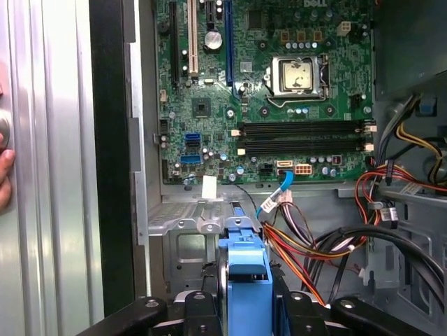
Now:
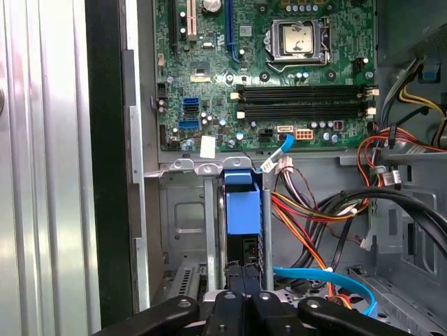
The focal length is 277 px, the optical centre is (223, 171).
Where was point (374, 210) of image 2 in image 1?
[371, 246]
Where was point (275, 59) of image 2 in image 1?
[275, 95]
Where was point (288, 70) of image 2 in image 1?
[288, 105]
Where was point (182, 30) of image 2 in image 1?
[184, 67]
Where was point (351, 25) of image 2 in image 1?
[350, 61]
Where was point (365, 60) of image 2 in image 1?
[363, 96]
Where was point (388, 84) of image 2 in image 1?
[386, 117]
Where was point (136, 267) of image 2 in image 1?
hidden
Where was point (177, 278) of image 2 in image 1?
hidden
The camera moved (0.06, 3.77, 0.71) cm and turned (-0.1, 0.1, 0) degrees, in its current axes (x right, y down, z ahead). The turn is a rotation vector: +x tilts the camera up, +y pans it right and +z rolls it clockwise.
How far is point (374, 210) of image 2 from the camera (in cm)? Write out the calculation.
Same point in image 1: (371, 246)
Lens distortion: small
Corrected for the turn = (371, 246) rotated by (0.1, -0.1, 0) degrees = (370, 245)
Parallax in y = 245 - 210 = 35 px
Pixels from centre = 245 - 171 = 74 px
Depth = (focal length * move down - pixels from centre * move ahead) / parallax = (277 * 3.77 - 74 * 0.71) / 35 = (1044.29 - 52.54) / 35 = 991.75 / 35 = 28.3 cm
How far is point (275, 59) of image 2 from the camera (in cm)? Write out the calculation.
Same point in image 1: (275, 95)
Lens distortion: small
Corrected for the turn = (275, 95) rotated by (0.1, -0.1, 0) degrees = (275, 95)
Parallax in y = 95 - 59 = 36 px
Pixels from centre = 95 - 171 = -76 px
Depth = (focal length * move down - pixels from centre * move ahead) / parallax = (277 * 3.77 - (-76) * 0.71) / 36 = (1044.29 - (-53.96)) / 36 = 1098.25 / 36 = 30.5 cm
